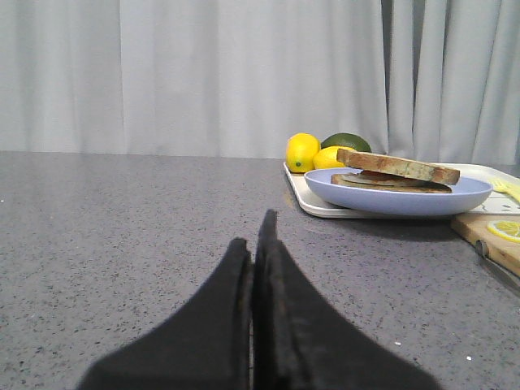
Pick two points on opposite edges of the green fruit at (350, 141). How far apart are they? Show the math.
True span: about 7.4 cm
Opposite edges: (324, 139), (368, 143)
Apparent span = sqrt((368 - 324)^2 + (143 - 139)^2) = 44 px
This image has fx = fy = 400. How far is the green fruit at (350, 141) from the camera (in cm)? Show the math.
Depth = focal length * true span / apparent span = 400 * 7.4 / 44 = 67.3 cm
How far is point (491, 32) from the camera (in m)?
0.762
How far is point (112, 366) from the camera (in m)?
0.056
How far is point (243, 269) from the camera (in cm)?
10.4
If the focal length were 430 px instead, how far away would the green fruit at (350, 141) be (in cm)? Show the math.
Depth = focal length * true span / apparent span = 430 * 7.4 / 44 = 72.3 cm
